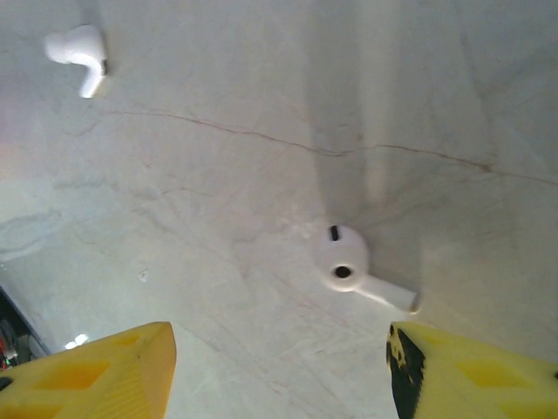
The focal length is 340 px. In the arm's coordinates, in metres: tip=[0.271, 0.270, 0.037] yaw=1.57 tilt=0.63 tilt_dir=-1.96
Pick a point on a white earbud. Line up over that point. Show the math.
White earbud: at (80, 45)
Spot straight below the gripper: (324, 300)
Offset right in the image ≈ -0.108 m
Offset up in the image ≈ 0.091 m
Image right, in the arm's axes = (cos(yaw), sin(yaw)) = (cos(1.57), sin(1.57)) = (0.001, 1.000)
Image up, in the arm's axes = (-sin(yaw), cos(yaw)) = (-1.000, 0.001)
Move = offset right · image right + offset up · image up = -0.108 · (0.001, 1.000) + 0.091 · (-1.000, 0.001) = (-0.091, -0.108) m
Target = tip + move = (0.271, 0.270) + (-0.091, -0.108) = (0.180, 0.162) m
Distance to move = √((-0.091)² + (-0.108)²) = 0.141 m
Lined up to begin with (within 0.02 m)? 0.141 ≥ 0.02, so no
